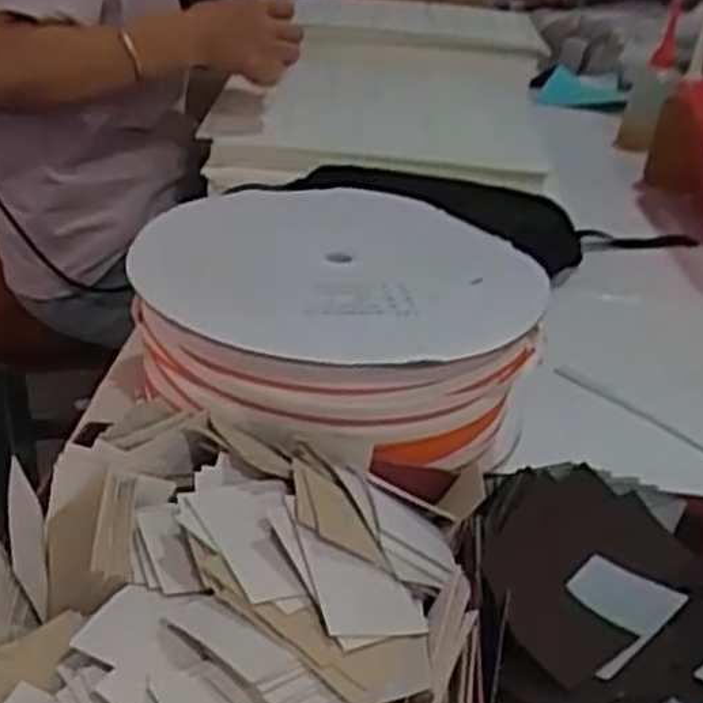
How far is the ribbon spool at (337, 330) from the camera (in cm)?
63.5
